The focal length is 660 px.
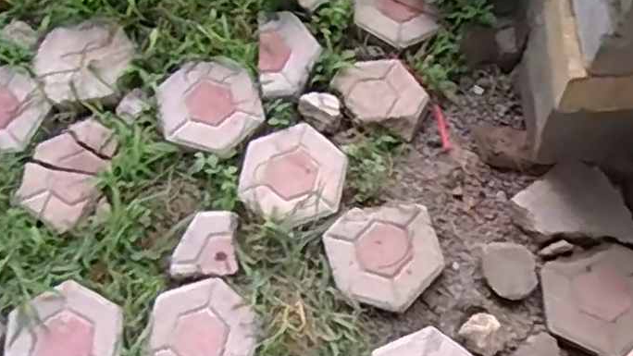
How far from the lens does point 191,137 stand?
51.20 inches

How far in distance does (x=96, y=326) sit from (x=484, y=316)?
69.0 centimetres

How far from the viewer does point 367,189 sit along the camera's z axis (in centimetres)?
125.5

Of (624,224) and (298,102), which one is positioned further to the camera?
(298,102)

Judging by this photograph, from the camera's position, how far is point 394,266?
1183mm

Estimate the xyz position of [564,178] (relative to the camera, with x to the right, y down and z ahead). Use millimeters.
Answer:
(457, 0, 1221)

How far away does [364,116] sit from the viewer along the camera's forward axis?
4.371ft

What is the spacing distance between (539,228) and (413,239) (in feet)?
0.769

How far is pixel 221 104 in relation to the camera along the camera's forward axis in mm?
1318

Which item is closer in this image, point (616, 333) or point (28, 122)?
point (616, 333)

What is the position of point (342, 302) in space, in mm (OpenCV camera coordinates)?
(47, 224, 1188)

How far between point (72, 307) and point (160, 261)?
0.174m

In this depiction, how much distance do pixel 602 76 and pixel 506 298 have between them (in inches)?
16.67

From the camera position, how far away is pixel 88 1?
4.463 feet

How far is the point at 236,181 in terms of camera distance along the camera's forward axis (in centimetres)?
127.2

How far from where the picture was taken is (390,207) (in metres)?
1.221

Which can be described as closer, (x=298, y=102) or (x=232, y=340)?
(x=232, y=340)

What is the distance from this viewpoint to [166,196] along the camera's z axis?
4.244ft

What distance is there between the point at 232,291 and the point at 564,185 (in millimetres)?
641

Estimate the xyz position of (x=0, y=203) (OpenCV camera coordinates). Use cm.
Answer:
(-59.6, 4.9, 125.5)

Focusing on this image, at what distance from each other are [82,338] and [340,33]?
782 millimetres
